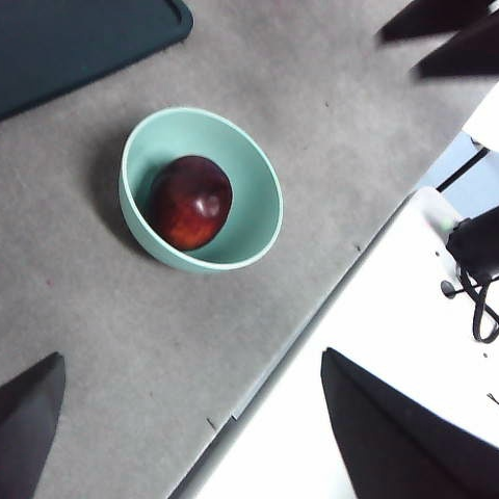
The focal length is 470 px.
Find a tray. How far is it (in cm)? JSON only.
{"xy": [11, 53], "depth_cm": 35.0}
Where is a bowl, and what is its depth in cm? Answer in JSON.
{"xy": [256, 224], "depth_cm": 34.8}
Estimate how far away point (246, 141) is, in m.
0.356
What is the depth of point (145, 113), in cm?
39.1
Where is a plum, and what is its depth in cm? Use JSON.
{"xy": [191, 201], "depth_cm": 31.0}
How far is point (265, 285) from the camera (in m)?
0.378
